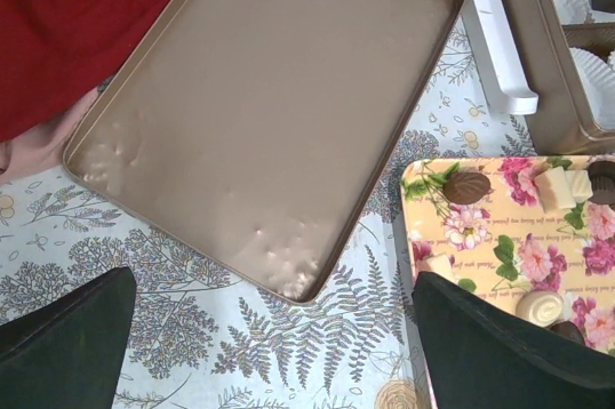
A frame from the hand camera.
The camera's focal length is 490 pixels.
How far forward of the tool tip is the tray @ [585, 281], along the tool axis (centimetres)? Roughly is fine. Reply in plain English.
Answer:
The along-axis distance from the fingertips to the tray @ [585, 281] works out to 14 cm.
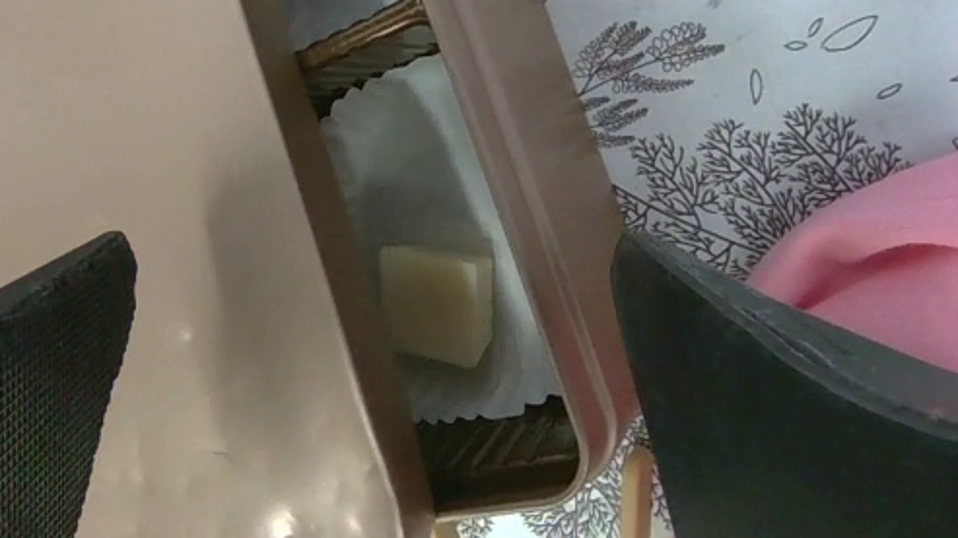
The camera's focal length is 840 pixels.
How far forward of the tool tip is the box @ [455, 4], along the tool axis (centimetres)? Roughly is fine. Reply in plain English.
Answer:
The along-axis distance from the fingertips to the box @ [455, 4] works out to 5 cm.
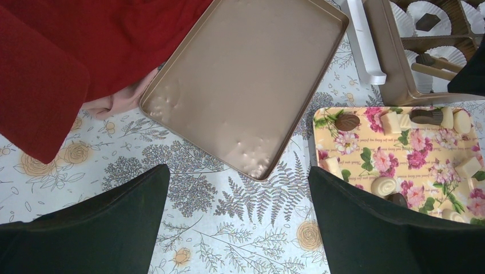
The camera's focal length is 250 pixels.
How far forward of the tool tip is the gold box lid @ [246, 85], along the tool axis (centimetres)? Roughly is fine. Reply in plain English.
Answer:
The along-axis distance from the fingertips to the gold box lid @ [246, 85] works out to 22 cm.
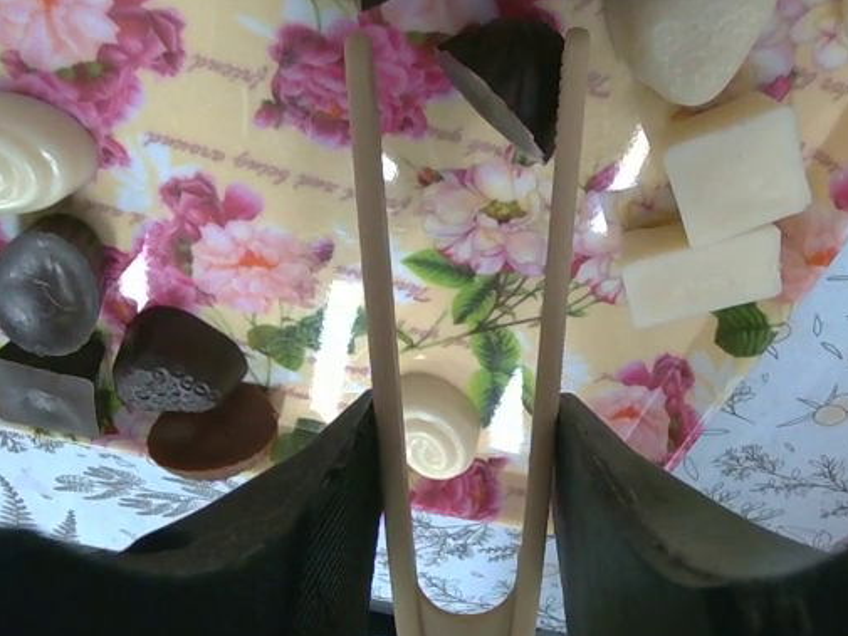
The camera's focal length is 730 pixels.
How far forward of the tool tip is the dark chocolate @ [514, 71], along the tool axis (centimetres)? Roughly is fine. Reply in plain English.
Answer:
The along-axis distance from the fingertips to the dark chocolate @ [514, 71] works out to 4 cm.
